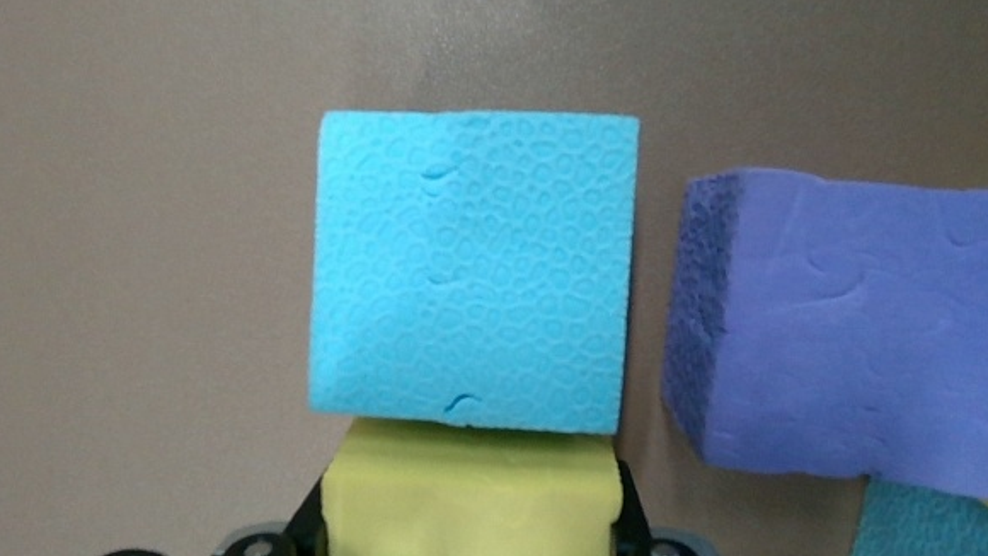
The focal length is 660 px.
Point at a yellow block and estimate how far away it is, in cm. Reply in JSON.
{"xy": [471, 538], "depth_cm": 12.9}
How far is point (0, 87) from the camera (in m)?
0.185
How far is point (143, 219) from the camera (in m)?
0.186
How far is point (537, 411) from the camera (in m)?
0.124
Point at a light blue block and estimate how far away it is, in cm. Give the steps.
Location: (474, 234)
Edges: (316, 258), (628, 276)
Apparent span = √((628 - 316)² + (276 - 258)²) = 313 px
Physical span ≈ 5.8 cm
Distance from the camera = focal length × physical span / apparent span = 660 × 5.8 / 313 = 12.2 cm
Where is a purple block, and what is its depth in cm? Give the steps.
Location: (861, 324)
Edges: (843, 476), (877, 184)
Apparent span = √((877 - 843)² + (476 - 184)²) = 294 px
Physical span ≈ 5.5 cm
Distance from the camera = focal length × physical span / apparent span = 660 × 5.5 / 294 = 12.3 cm
